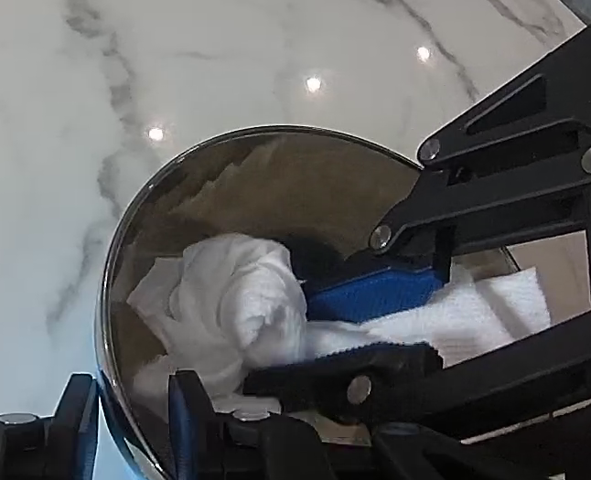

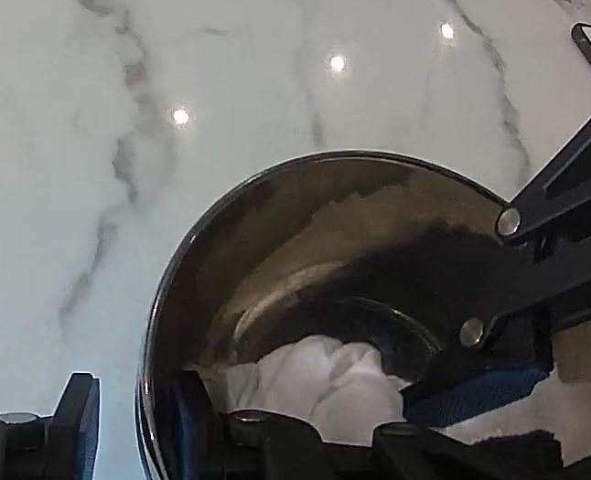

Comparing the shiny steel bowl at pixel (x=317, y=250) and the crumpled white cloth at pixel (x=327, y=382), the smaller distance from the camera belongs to the crumpled white cloth.
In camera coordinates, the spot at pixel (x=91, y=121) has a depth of 9.8 inches.
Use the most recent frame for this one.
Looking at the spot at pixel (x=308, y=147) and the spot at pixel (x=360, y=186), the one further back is the spot at pixel (x=308, y=147).
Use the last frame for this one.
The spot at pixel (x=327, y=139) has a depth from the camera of 11.2 inches.
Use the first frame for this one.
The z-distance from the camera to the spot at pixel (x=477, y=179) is 6.4 inches.
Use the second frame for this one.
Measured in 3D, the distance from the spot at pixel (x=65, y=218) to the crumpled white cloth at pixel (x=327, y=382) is 4.3 inches.
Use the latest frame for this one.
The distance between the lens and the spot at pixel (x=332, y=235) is 8.1 inches.
